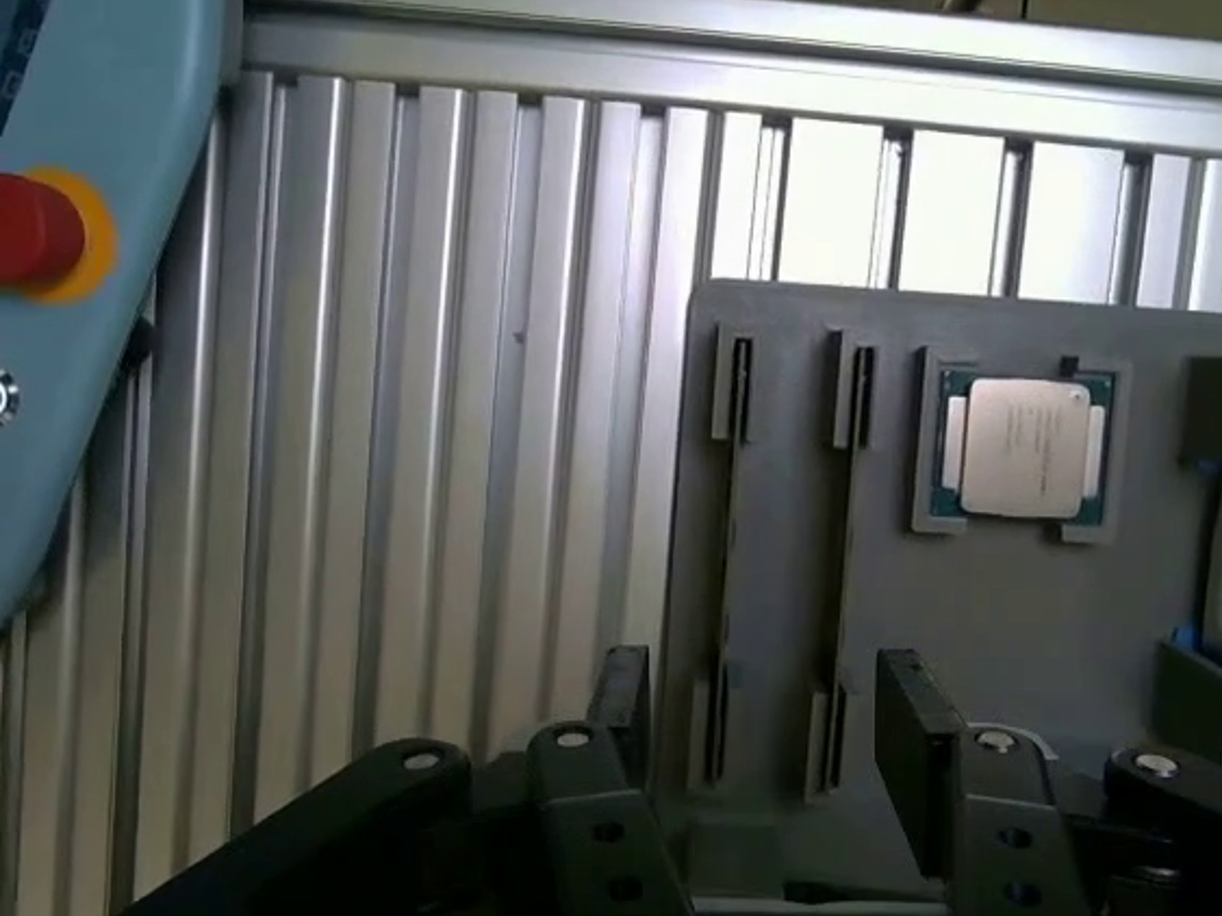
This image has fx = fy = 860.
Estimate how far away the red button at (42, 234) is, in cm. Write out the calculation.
Actual span ≈ 2.5 cm
Endpoints: (42, 185), (42, 283)
Span in the image = 283 − 185 = 98 px
Depth = focal length × actual span / span in the image = 860 × 2.5 / 98 = 21.9 cm
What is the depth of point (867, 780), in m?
0.28
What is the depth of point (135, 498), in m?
0.28
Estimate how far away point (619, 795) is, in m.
0.09
